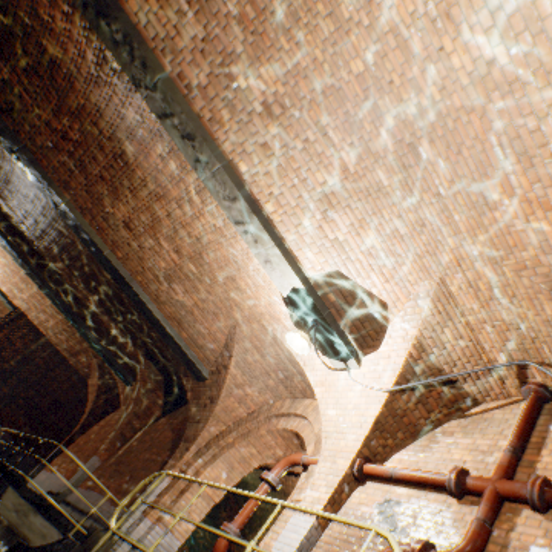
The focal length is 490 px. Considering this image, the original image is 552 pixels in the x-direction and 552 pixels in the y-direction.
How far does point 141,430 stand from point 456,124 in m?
13.1

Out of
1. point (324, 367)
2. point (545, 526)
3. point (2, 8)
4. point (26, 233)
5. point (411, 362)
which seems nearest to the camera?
point (545, 526)

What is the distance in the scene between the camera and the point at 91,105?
8.59m

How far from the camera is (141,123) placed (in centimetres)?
778

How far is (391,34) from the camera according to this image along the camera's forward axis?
4.69 meters

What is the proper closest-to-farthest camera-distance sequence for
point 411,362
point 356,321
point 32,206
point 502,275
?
point 502,275 < point 411,362 < point 356,321 < point 32,206

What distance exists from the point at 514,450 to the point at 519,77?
3.96 metres

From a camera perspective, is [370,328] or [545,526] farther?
[370,328]

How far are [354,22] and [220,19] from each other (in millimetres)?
1693

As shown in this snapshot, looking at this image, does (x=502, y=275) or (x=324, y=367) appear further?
(x=324, y=367)

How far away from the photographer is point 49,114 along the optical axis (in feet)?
31.0

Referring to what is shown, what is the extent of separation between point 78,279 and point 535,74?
12.5m

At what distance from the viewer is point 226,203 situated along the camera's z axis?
23.0 ft

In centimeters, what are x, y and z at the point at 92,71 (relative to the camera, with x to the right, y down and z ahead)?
(-271, -304, 791)

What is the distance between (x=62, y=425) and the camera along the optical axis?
728 inches

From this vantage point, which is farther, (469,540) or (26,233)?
(26,233)

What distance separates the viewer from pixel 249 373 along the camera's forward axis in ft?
34.4

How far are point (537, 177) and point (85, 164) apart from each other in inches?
317

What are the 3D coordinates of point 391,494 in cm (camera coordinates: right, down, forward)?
(154, 290, 618)

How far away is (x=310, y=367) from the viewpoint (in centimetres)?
833

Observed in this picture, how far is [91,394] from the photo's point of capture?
62.3 ft

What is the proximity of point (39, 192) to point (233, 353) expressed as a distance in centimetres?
589

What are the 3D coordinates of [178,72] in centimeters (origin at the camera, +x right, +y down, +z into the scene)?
(-116, -248, 639)
